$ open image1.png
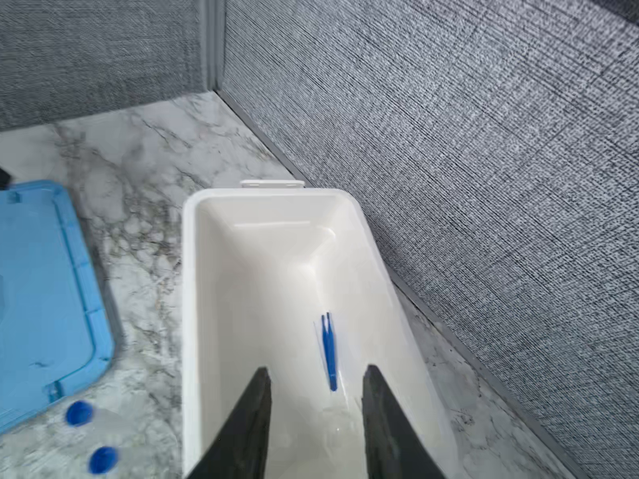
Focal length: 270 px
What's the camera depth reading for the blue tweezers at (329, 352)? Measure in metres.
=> 0.436m.
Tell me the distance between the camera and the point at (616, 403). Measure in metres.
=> 0.420m.
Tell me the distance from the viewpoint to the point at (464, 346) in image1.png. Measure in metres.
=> 0.550m.
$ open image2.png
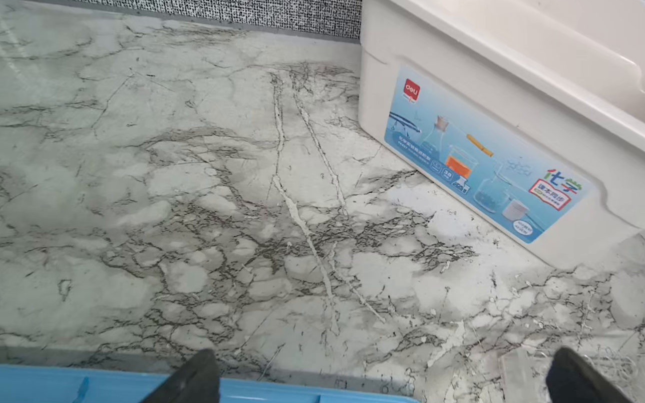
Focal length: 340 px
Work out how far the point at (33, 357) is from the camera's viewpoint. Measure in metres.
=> 0.267m.
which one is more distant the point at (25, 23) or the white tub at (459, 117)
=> The point at (25, 23).
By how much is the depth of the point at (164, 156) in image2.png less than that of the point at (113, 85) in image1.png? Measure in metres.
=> 0.242m.
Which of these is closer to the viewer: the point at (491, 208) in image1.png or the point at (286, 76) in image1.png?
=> The point at (491, 208) in image1.png.
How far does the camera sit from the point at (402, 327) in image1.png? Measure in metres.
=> 0.313m.
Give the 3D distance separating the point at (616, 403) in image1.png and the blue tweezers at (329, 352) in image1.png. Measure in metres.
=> 0.429m.
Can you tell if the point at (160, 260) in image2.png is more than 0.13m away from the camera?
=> Yes.
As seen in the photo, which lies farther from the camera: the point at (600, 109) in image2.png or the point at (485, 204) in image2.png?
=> The point at (485, 204) in image2.png.
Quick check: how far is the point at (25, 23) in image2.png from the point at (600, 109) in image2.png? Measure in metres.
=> 0.590m.
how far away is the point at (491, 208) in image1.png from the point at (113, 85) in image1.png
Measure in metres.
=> 0.822m.
